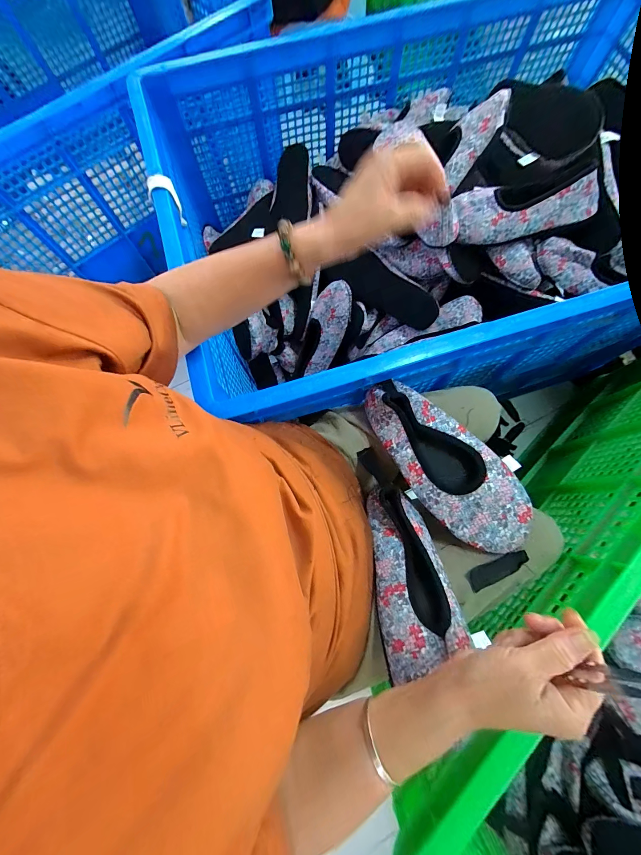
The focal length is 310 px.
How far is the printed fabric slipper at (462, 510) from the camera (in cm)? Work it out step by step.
Edges: (370, 390), (523, 543)
Real size across the view ≈ 27.7 cm
Apparent size = √((523 - 370)² + (543 - 390)²) = 216 px
Distance = focal length · real size / apparent size = 310 · 27.7 / 216 = 39.8 cm
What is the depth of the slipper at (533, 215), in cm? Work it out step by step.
Edges: (458, 227), (599, 186)
Real size across the view ≈ 25.7 cm
Apparent size = √((599 - 458)² + (227 - 186)²) = 147 px
Distance = focal length · real size / apparent size = 310 · 25.7 / 147 = 54.2 cm
